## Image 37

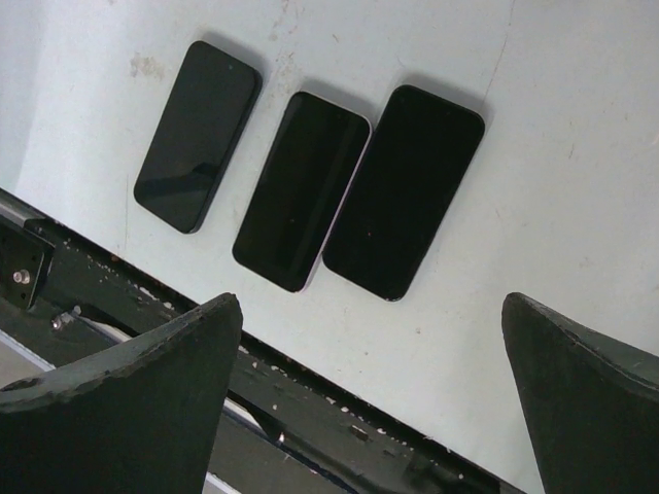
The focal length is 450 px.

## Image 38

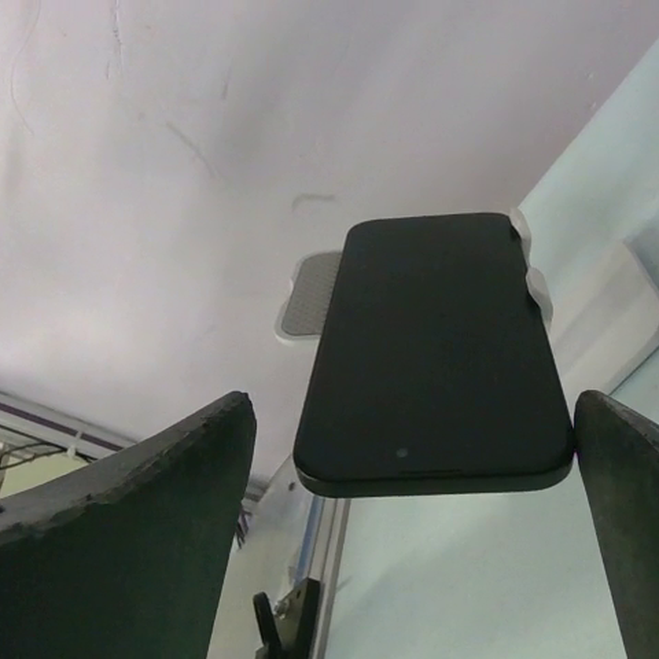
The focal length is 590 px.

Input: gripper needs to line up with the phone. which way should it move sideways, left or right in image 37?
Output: left
